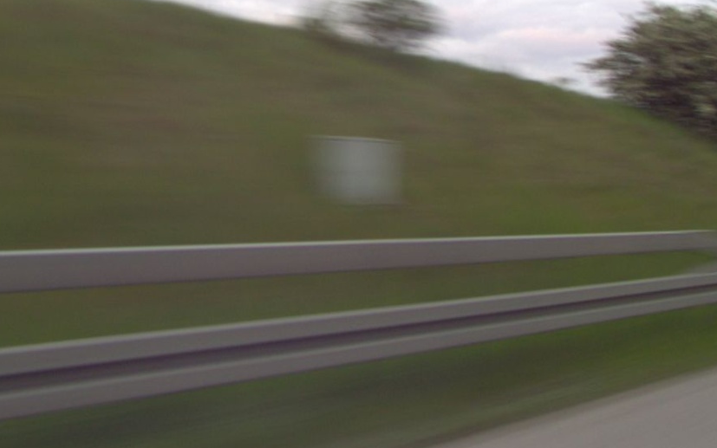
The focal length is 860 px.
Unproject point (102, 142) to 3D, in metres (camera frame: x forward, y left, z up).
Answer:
(10.88, 3.34, 1.02)

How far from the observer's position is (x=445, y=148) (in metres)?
16.6

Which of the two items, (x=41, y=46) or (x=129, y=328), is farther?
(x=41, y=46)

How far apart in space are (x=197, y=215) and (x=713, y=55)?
27.3 m

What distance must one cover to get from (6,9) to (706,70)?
26.6 meters

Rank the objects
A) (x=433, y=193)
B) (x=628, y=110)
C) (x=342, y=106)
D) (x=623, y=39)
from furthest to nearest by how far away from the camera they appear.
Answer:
(x=623, y=39) > (x=628, y=110) > (x=342, y=106) > (x=433, y=193)

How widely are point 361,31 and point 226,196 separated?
1219 cm

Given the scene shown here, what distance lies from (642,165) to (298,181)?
13671 mm

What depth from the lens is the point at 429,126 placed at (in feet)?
61.0

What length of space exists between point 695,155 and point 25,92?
2132cm

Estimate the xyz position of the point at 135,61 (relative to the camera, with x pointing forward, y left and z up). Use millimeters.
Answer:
(14212, 3785, 2669)

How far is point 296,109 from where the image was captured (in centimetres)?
1455

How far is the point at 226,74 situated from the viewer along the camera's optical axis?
15.6 m

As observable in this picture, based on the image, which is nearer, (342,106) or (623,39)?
(342,106)

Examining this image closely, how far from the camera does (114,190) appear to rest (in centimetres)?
968

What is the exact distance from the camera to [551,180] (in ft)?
60.6

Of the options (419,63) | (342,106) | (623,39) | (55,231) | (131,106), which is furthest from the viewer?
(623,39)

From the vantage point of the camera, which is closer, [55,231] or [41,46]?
[55,231]

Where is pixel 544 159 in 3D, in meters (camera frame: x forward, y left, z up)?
(19.60, -4.02, 1.38)

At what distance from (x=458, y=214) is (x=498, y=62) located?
13404 mm

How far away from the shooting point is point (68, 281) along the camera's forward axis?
164 inches

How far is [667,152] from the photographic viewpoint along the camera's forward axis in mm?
25962

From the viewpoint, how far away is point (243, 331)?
8020 millimetres
